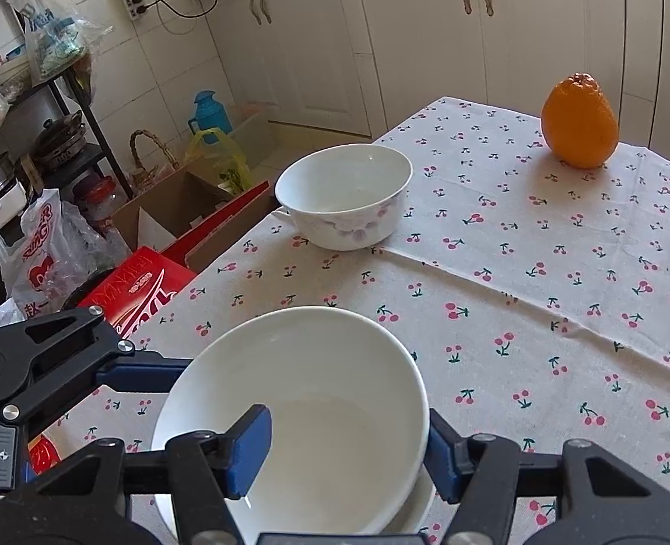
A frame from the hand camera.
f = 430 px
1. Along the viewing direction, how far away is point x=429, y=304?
around 11.8 inches
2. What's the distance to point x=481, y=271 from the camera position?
around 12.3 inches
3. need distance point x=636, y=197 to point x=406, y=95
around 42.2 inches
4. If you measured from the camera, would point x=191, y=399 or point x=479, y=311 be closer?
point x=191, y=399
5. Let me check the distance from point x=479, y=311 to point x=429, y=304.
around 1.4 inches
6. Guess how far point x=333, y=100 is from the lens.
around 60.1 inches
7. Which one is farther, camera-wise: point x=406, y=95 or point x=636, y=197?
point x=406, y=95
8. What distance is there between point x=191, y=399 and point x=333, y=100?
around 60.3 inches
